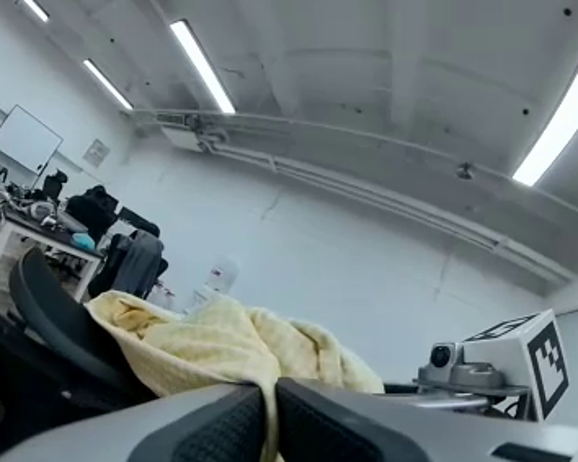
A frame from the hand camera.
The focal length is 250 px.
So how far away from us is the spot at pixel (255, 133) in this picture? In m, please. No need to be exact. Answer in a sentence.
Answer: The distance from the camera to the spot at pixel (255, 133) is 3.83 meters.
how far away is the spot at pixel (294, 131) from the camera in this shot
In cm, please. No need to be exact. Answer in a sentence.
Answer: The distance from the camera to the spot at pixel (294, 131) is 352 centimeters.
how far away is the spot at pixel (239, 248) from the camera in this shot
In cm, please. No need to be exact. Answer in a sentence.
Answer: Seen from the camera, the spot at pixel (239, 248) lies at a depth of 331 centimeters.
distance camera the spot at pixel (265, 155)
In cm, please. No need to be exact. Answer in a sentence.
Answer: Looking through the camera, the spot at pixel (265, 155) is about 318 centimeters away.
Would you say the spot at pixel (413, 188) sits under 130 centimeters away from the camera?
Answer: Nope
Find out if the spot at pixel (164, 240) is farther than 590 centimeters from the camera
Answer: Nope
